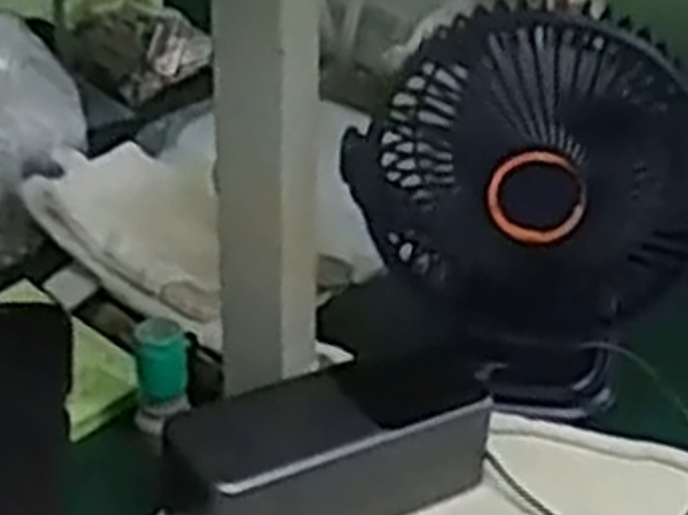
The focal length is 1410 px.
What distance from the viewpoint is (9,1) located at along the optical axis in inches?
45.22

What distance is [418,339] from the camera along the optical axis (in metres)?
0.61

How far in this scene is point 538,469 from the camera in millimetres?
606

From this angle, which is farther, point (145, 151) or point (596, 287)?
point (145, 151)

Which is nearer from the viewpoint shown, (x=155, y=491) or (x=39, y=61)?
(x=155, y=491)

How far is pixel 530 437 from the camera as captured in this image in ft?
2.04

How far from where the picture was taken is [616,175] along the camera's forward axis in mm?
614

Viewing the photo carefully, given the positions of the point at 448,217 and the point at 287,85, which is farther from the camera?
the point at 448,217

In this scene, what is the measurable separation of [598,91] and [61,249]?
309 millimetres

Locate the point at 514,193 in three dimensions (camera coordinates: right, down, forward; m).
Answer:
(0.071, -0.027, 0.582)

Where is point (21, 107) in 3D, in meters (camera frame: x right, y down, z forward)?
(-0.169, -0.079, 0.760)

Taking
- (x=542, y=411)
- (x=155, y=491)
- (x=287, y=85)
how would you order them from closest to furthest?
(x=287, y=85)
(x=155, y=491)
(x=542, y=411)

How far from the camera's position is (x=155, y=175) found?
0.80 m

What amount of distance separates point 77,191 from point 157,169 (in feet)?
0.21

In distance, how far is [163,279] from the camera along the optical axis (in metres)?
0.71

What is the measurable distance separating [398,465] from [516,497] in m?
0.06

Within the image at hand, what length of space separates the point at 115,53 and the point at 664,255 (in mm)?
473

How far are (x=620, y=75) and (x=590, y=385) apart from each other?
15.1 cm

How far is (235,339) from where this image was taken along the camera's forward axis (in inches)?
23.30

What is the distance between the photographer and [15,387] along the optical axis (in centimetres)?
62.7

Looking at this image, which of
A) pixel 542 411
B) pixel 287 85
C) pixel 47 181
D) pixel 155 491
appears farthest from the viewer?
pixel 47 181

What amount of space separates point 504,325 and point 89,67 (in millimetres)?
457

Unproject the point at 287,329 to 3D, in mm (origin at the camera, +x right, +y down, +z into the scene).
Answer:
(-23, 30, 587)
